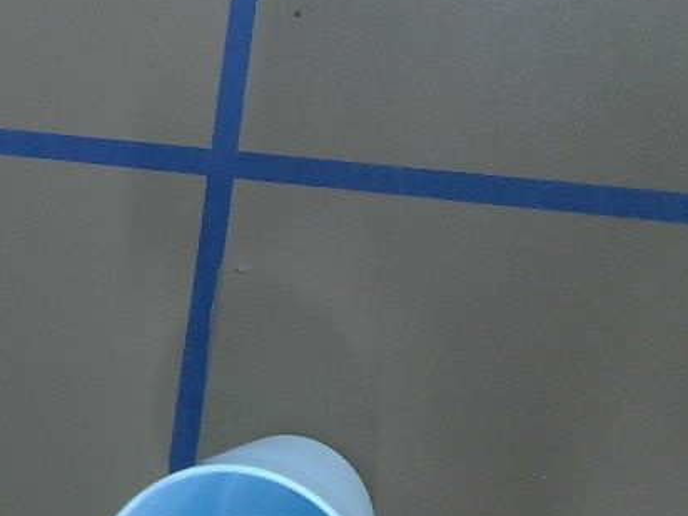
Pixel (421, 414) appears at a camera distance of 27 cm.
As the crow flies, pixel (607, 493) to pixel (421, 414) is 6 cm.
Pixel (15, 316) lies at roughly 28 cm from the camera.
